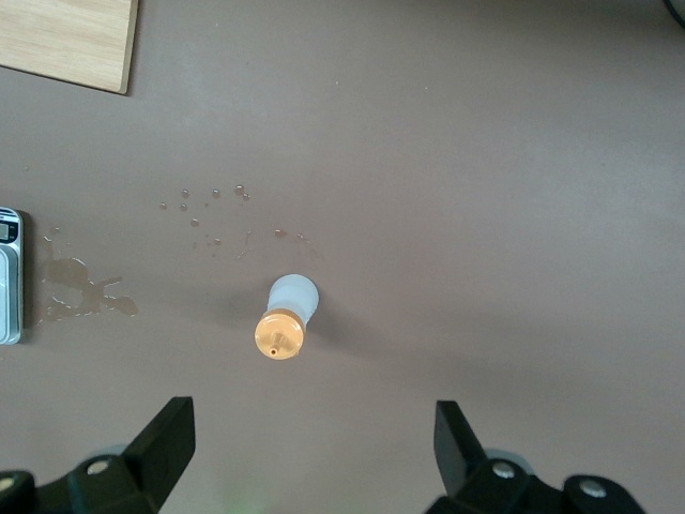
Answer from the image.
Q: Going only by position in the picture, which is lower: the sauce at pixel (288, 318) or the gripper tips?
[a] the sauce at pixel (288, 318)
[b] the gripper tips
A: b
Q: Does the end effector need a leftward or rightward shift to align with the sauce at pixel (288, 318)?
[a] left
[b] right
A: a
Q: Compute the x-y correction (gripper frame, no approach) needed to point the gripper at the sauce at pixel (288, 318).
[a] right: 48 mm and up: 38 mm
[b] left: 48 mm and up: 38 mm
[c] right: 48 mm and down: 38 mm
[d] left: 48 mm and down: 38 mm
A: d
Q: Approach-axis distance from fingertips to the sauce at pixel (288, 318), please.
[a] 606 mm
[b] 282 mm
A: b
